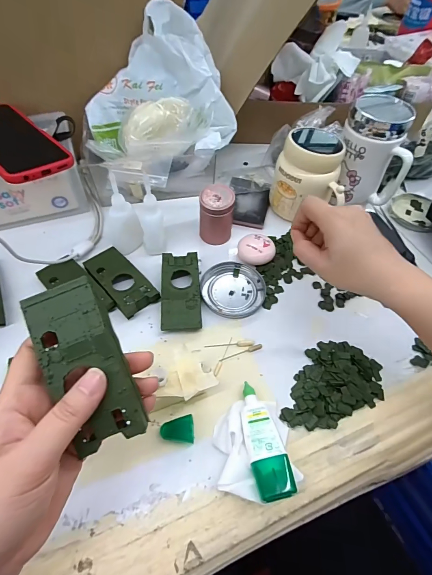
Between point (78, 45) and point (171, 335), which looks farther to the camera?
point (78, 45)

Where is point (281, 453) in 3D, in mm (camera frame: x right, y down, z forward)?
(55, 139, 265)

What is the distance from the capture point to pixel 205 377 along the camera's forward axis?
29.8 centimetres

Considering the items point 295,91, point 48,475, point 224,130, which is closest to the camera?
point 48,475

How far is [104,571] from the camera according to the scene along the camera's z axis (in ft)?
0.798

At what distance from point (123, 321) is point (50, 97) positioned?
1.620 feet

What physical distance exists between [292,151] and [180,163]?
15.4 centimetres

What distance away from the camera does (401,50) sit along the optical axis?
0.726 m

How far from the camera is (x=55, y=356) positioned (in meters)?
0.197

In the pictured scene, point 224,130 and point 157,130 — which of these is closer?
point 157,130

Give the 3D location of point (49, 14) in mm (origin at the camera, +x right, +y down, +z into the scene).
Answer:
(-283, -466, 540)

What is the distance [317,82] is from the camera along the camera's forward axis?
1.670ft

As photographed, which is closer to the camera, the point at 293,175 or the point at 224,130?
the point at 293,175

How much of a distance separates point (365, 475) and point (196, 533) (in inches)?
6.17

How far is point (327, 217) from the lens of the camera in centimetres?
29.9

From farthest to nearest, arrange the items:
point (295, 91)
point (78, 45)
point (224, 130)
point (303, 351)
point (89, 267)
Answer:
1. point (78, 45)
2. point (295, 91)
3. point (224, 130)
4. point (89, 267)
5. point (303, 351)

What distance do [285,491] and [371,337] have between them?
0.658ft

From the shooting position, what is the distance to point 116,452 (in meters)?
0.286

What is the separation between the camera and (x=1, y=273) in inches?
15.66

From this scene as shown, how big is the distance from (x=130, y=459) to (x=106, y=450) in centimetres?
2.2

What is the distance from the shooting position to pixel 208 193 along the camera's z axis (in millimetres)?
396

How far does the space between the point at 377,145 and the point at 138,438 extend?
0.441 metres

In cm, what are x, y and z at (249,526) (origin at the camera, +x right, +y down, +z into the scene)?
(2.7, 19.7, 26.1)
